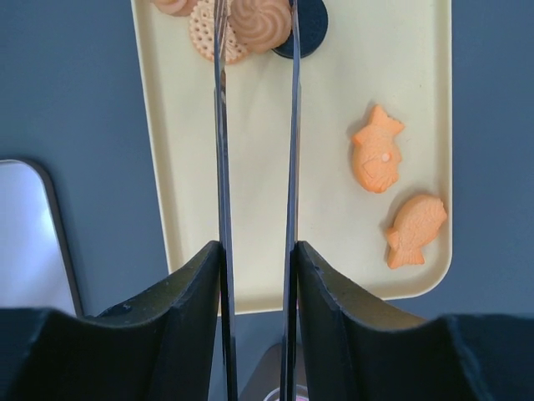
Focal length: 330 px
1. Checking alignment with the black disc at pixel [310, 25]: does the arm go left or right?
right
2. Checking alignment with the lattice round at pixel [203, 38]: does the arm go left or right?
left
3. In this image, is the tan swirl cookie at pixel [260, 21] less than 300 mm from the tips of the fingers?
Yes
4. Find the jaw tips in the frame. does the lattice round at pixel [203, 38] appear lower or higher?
Higher
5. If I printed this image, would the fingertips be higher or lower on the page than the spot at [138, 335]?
Higher
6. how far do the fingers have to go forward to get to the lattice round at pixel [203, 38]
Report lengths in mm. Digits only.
154
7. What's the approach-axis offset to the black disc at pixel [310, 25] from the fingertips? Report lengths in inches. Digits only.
6.4
